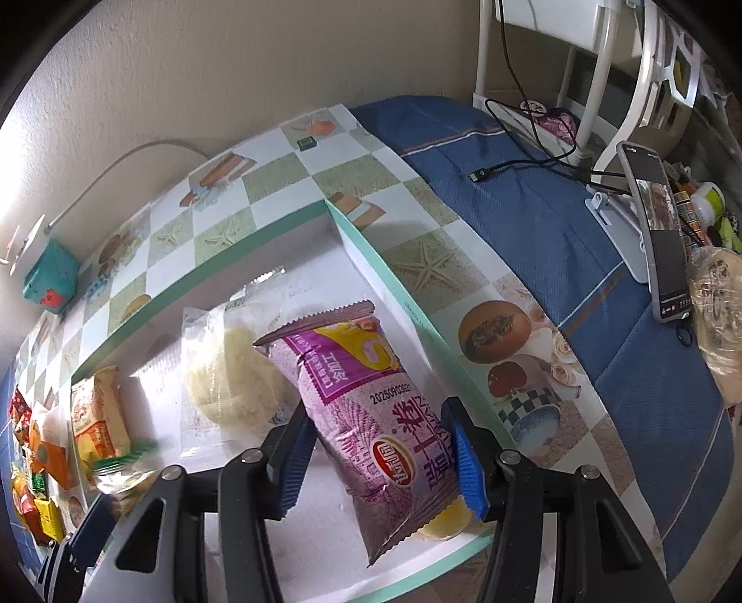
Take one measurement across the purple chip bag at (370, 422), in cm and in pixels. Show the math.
Actual size: about 4.1 cm
Opposite edges: (324, 447), (423, 395)
Size in pixels = sqrt((423 - 324)^2 + (447 - 395)^2) = 112 px
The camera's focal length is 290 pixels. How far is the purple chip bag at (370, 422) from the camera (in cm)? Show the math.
Distance = focal length * actual size / size in pixels = 290 * 4.1 / 112 = 10.6 cm
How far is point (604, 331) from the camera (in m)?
0.17
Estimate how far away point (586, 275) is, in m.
0.19
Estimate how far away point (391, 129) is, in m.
0.29
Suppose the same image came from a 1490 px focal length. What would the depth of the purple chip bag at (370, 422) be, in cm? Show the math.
Distance = focal length * actual size / size in pixels = 1490 * 4.1 / 112 = 54.5 cm
